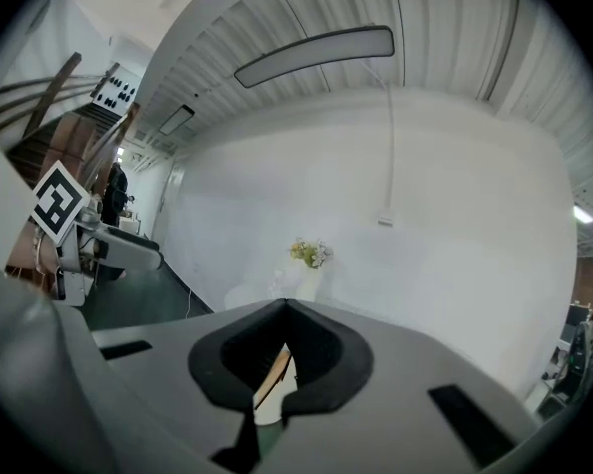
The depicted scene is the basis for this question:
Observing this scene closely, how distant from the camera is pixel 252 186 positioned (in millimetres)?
1381

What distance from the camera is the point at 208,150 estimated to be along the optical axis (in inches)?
75.37

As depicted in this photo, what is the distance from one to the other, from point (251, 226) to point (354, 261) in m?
0.900

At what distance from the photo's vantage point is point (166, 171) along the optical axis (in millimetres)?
2691

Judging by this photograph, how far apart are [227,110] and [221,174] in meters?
1.051

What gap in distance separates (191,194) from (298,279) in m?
2.011

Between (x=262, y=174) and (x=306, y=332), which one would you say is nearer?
(x=306, y=332)

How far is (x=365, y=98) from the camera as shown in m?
1.010

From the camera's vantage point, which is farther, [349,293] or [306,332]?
[349,293]

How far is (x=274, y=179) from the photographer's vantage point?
1.281 meters

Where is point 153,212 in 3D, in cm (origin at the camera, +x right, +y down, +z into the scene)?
(-327.9, -51.8, 263.2)

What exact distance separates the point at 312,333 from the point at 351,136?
1.354 metres

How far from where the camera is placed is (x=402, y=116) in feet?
2.850

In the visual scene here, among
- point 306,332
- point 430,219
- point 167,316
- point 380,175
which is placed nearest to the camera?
point 306,332

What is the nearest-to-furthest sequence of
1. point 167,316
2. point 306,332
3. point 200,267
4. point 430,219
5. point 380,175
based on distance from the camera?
point 306,332 → point 430,219 → point 380,175 → point 167,316 → point 200,267

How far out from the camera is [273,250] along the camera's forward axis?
119.0 centimetres

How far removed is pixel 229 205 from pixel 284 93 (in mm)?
1437

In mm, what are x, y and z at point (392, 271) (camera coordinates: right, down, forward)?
(578, 213, 829)

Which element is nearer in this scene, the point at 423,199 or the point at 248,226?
the point at 423,199

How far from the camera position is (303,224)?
3.650 feet

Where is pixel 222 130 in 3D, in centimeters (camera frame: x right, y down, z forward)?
(-112.5, -162.4, 184.9)

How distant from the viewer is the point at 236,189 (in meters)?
1.477

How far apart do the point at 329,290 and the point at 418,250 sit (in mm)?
609
